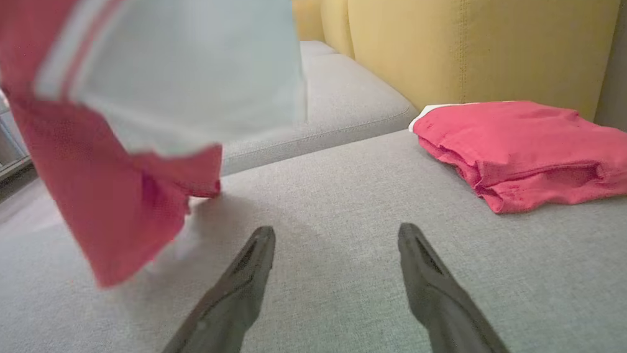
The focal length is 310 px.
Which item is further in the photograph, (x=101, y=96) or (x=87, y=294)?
(x=87, y=294)

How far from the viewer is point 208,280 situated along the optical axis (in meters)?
0.232

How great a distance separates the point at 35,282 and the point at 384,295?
334 millimetres

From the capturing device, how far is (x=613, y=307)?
14.5cm

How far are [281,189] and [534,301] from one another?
0.249 m

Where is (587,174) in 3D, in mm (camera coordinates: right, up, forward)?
(215, 3, 224)

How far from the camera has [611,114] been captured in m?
0.540

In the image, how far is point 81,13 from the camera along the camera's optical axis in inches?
5.98

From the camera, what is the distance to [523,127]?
0.267m

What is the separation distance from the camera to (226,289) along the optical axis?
79 mm

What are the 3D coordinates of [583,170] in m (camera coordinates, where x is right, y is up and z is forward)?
(0.212, 0.006, 0.224)

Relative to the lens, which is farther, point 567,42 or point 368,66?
point 368,66

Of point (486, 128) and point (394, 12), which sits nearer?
point (486, 128)

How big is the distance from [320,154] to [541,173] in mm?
269

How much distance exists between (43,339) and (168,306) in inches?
4.00

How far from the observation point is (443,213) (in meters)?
0.240

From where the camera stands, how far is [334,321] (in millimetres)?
177

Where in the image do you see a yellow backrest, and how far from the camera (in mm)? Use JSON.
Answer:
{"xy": [481, 30], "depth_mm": 501}
